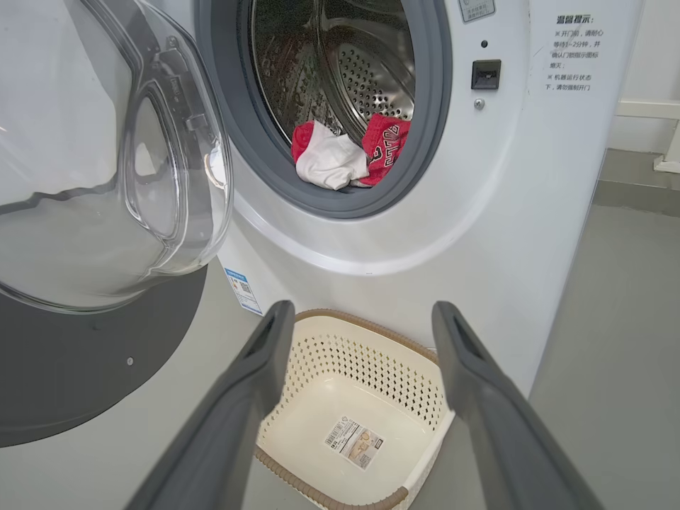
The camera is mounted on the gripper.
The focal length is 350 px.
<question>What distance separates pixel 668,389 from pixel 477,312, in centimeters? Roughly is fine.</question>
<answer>Around 41 centimeters.</answer>
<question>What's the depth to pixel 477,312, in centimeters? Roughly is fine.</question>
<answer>Around 41 centimeters.</answer>
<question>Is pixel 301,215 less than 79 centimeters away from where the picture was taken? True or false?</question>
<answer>True.</answer>
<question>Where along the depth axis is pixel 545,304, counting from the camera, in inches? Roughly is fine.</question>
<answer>Around 14 inches.</answer>
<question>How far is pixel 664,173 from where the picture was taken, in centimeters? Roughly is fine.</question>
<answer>Around 95 centimeters.</answer>
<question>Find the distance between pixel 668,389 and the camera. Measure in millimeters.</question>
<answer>Around 511 millimeters.</answer>
